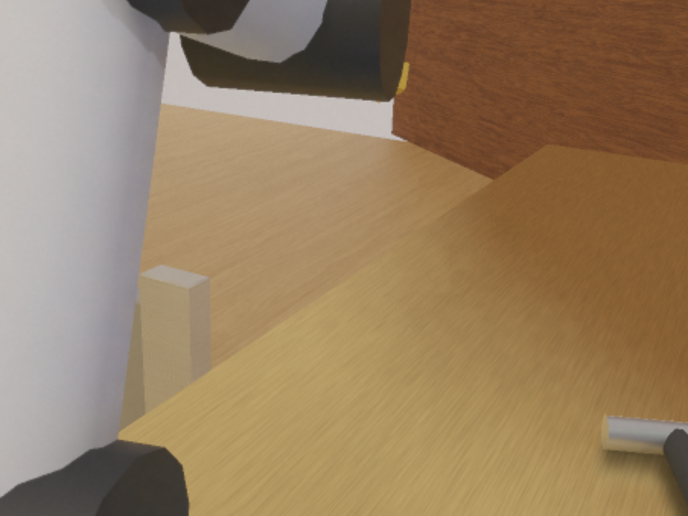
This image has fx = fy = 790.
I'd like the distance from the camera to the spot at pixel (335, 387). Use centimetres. about 71.3 cm
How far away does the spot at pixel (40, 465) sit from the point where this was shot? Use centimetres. about 22.0 cm
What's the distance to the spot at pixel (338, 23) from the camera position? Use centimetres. about 33.3 cm
